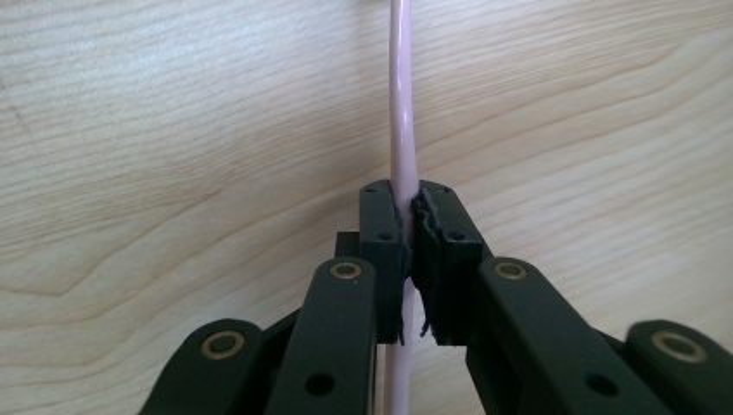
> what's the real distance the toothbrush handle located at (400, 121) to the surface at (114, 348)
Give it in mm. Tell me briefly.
116mm
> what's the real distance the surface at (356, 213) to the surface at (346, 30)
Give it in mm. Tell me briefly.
57mm
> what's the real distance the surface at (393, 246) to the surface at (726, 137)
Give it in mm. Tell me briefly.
150mm
